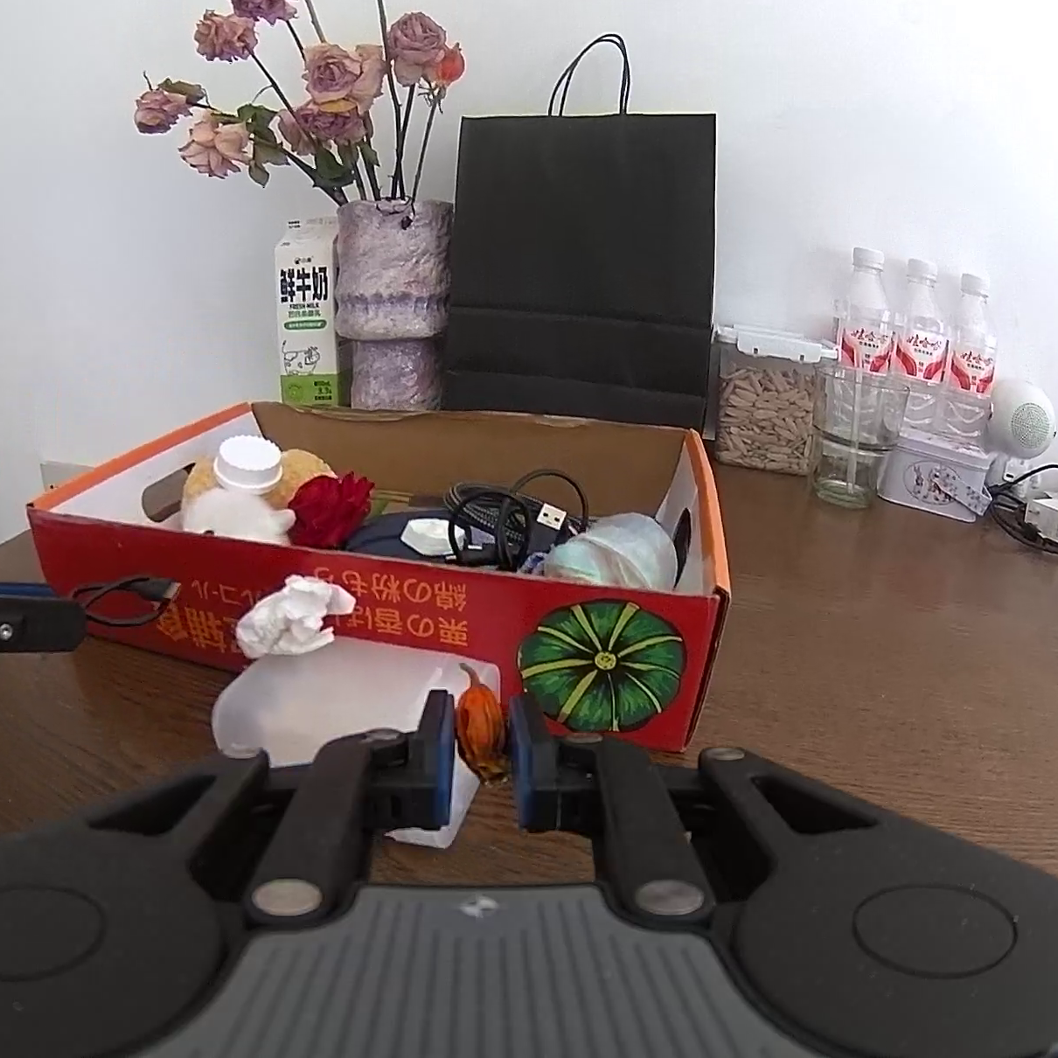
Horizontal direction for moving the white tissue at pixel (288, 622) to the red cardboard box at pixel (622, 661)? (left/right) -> right
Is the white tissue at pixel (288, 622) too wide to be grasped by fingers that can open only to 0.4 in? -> yes
